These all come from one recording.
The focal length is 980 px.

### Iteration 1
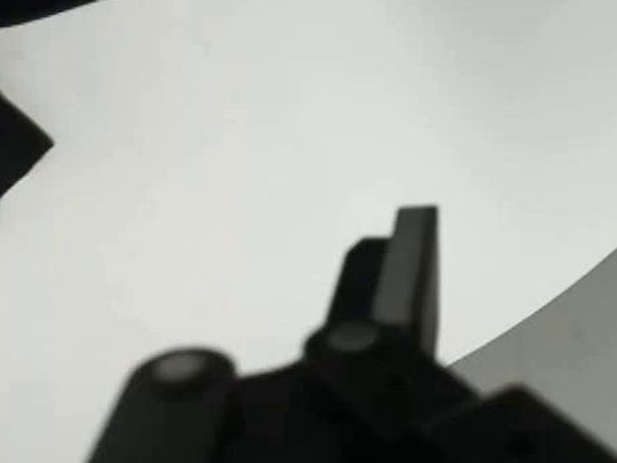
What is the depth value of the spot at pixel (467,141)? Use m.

0.511

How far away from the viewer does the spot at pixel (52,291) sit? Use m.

0.595


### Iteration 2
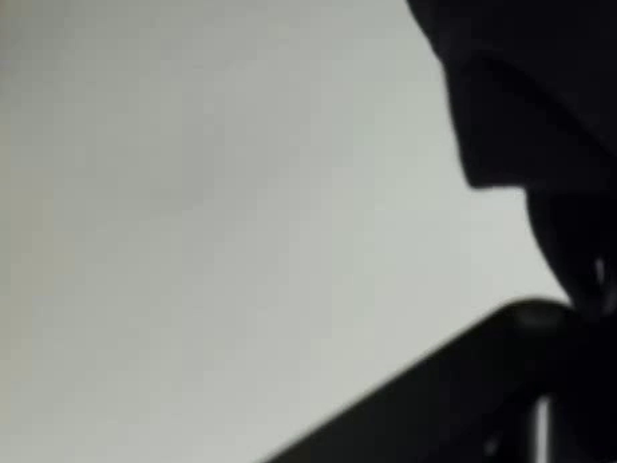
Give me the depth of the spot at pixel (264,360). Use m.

1.190


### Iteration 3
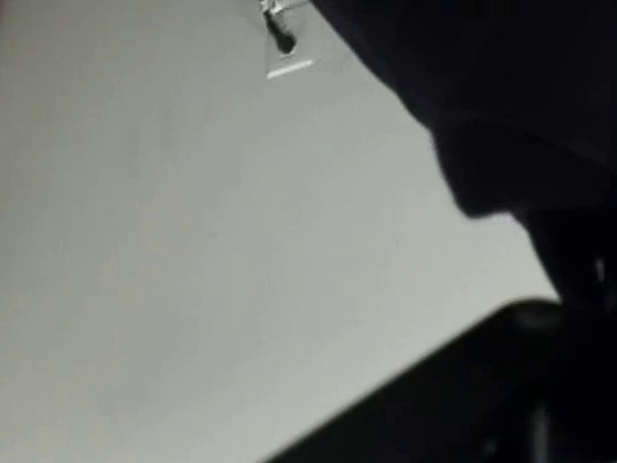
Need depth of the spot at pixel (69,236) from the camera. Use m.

1.449

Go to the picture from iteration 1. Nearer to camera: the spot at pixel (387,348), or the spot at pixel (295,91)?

spot at pixel (387,348)

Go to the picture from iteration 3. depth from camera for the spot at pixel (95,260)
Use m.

1.402

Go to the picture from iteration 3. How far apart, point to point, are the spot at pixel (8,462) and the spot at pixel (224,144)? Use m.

0.467

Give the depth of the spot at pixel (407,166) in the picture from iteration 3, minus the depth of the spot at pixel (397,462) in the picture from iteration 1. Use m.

1.121

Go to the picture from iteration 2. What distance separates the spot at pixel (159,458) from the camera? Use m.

1.205

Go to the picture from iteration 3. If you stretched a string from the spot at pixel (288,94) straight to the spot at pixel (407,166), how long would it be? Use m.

0.243

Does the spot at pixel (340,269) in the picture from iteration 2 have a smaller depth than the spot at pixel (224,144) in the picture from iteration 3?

yep

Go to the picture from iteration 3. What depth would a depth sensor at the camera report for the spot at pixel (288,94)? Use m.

1.380

